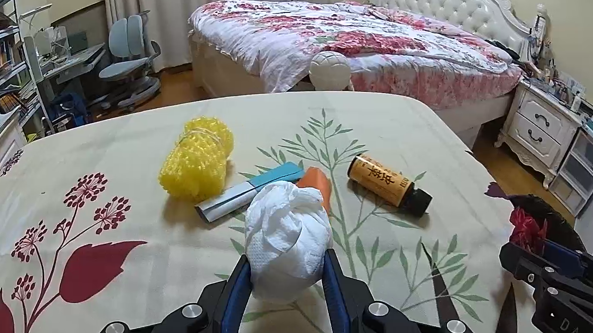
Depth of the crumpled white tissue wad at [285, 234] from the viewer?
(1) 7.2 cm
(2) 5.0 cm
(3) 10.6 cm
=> 3
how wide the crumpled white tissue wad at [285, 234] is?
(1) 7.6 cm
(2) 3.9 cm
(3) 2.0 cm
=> 2
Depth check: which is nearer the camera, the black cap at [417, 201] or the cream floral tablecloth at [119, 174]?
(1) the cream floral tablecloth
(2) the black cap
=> 2
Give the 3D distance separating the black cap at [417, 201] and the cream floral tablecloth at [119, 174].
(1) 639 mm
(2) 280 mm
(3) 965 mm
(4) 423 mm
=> 2
